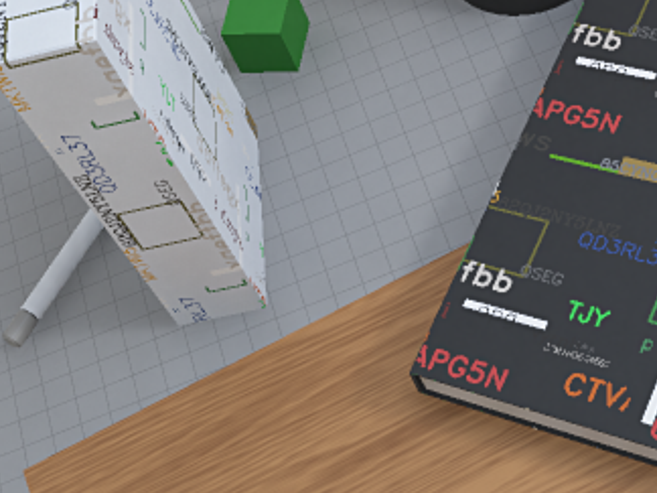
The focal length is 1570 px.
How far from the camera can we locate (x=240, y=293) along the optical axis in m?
0.63

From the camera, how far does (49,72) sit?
51.2 centimetres

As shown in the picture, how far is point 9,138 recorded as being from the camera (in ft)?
2.40

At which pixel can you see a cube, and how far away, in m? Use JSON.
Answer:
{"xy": [266, 27], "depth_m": 0.686}

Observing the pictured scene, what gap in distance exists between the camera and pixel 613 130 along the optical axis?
0.62m

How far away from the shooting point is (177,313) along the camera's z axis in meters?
0.64

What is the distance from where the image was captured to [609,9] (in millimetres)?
652

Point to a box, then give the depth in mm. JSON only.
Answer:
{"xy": [122, 80], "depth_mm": 518}

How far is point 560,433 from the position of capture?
1.896 feet
